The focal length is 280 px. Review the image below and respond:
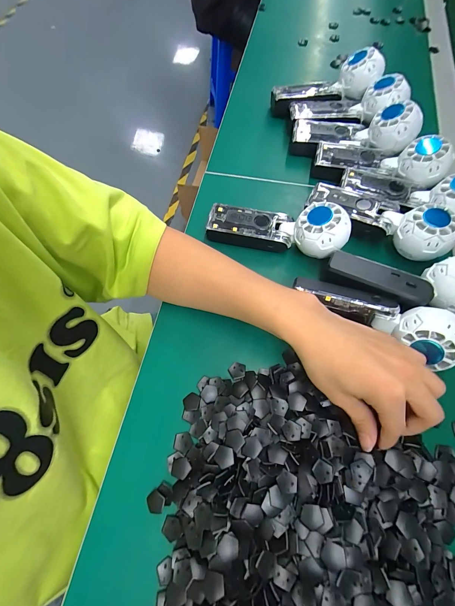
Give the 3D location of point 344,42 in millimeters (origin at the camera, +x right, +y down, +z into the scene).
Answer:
(226, -505, 570)

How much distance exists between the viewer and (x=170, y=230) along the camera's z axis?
0.319 metres

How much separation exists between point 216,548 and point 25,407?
20.5 cm

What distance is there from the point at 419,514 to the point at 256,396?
0.554ft

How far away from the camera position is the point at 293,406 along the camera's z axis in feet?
0.926

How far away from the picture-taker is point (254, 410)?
278 mm

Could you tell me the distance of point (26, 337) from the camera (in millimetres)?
259

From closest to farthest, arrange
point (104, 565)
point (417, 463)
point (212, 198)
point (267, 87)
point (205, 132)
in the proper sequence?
point (417, 463)
point (104, 565)
point (212, 198)
point (267, 87)
point (205, 132)

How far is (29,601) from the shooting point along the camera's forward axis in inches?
10.53

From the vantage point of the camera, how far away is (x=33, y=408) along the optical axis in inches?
10.02

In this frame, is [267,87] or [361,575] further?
[267,87]

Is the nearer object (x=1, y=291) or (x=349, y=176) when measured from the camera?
(x=1, y=291)

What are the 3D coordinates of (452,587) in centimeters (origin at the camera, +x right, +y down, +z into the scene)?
(18.5, 23.5, 22.9)

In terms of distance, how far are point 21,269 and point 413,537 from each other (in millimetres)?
392

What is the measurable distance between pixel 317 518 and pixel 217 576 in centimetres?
9.5

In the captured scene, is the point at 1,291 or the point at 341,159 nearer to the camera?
the point at 1,291

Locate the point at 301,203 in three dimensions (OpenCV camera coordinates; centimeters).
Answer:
(10.7, -14.4, 42.0)

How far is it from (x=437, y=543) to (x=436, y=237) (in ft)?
0.952

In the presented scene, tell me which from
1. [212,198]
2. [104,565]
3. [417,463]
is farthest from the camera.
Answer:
[212,198]

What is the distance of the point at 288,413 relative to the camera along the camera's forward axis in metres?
0.280

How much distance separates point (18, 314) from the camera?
244 millimetres

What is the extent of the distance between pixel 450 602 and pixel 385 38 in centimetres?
84.4

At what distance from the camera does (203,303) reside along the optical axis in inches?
12.13
